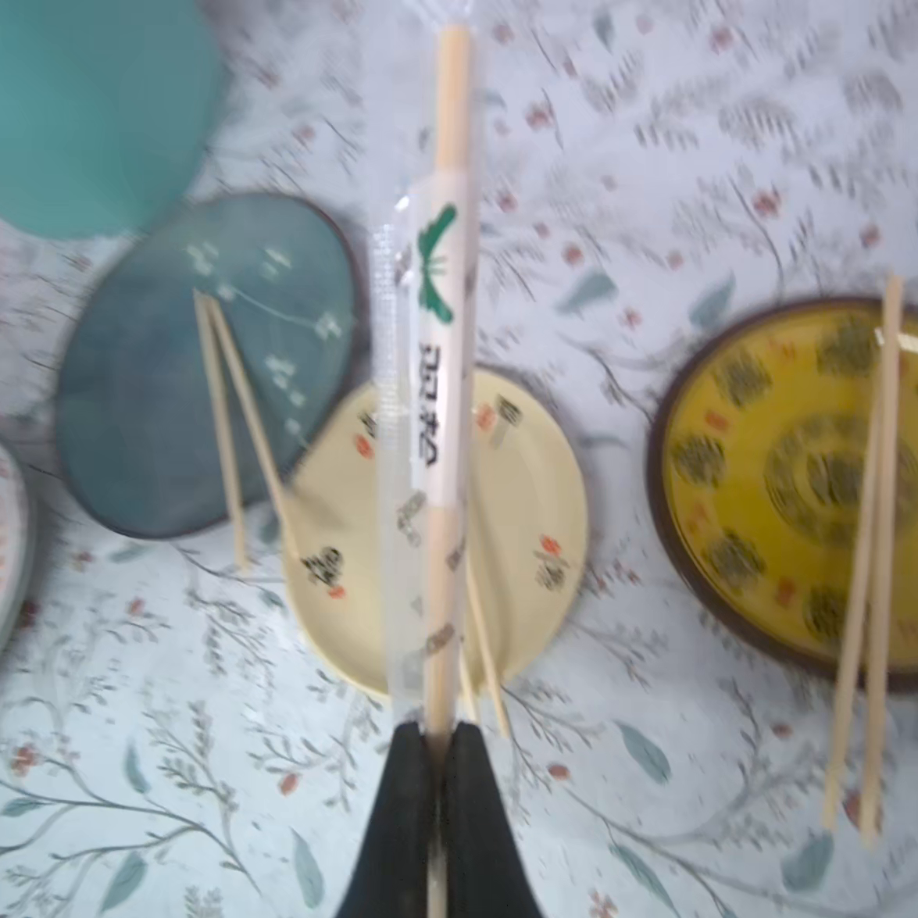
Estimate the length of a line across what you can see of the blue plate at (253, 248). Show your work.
Physical span ≈ 21.4 cm
Edges: (101, 522), (308, 203)
Span in pixels = √((308 - 101)² + (522 - 203)²) = 380 px
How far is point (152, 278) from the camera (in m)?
0.354
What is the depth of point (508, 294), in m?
0.295
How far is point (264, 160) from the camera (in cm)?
38.8
